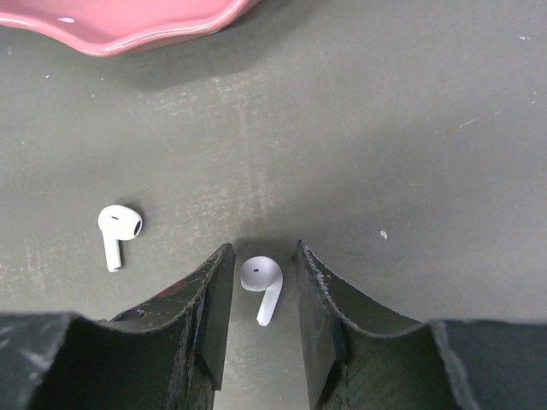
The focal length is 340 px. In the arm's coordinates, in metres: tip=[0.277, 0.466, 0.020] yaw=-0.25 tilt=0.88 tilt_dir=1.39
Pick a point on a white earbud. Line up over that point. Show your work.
White earbud: pixel (261, 272)
Spot straight below the gripper: (265, 252)
Error right in the image ≈ -0.002 m
Error up in the image ≈ -0.008 m
Image right, in the arm's axes = (cos(yaw), sin(yaw)) = (cos(-0.25), sin(-0.25)) = (0.969, -0.247)
Image up, in the arm's axes = (-sin(yaw), cos(yaw)) = (0.247, 0.969)
Move = error right · image right + error up · image up = -0.002 · (0.969, -0.247) + (-0.008) · (0.247, 0.969) = (-0.004, -0.007) m
New position = tip + move = (0.277, 0.466) + (-0.004, -0.007) = (0.273, 0.459) m
Length of the move = √((-0.004)² + (-0.007)²) = 0.008 m
Already lined up (within 0.02 m)? 0.008 < 0.02, so yes
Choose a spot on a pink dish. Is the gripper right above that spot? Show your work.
Pink dish: pixel (97, 27)
Spot straight below the gripper: (265, 252)
Error right in the image ≈ -0.075 m
Error up in the image ≈ 0.099 m
Image right, in the arm's axes = (cos(yaw), sin(yaw)) = (cos(-0.25), sin(-0.25)) = (0.969, -0.247)
Image up, in the arm's axes = (-sin(yaw), cos(yaw)) = (0.247, 0.969)
Move = error right · image right + error up · image up = -0.075 · (0.969, -0.247) + 0.099 · (0.247, 0.969) = (-0.048, 0.114) m
New position = tip + move = (0.277, 0.466) + (-0.048, 0.114) = (0.229, 0.580) m
Length of the move = √((-0.048)² + 0.114²) = 0.124 m
Lined up (within 0.02 m)? 0.124 ≥ 0.02, so no
